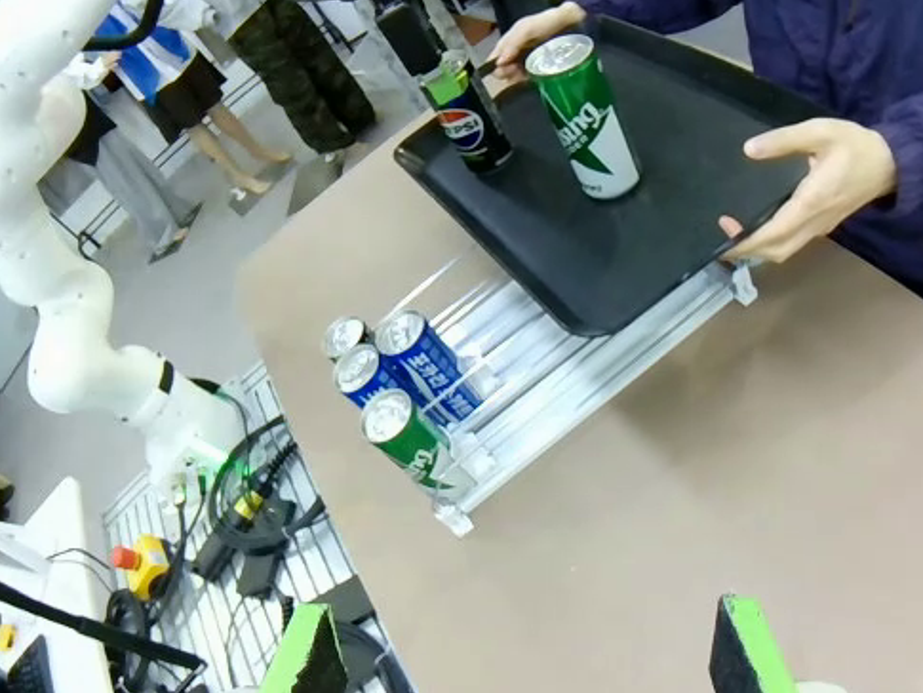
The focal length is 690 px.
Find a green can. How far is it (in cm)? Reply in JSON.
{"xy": [564, 67], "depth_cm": 48.2}
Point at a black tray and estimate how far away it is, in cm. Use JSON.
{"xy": [598, 261], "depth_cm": 55.4}
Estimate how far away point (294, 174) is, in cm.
339.2
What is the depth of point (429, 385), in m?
0.647
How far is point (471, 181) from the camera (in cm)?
67.7
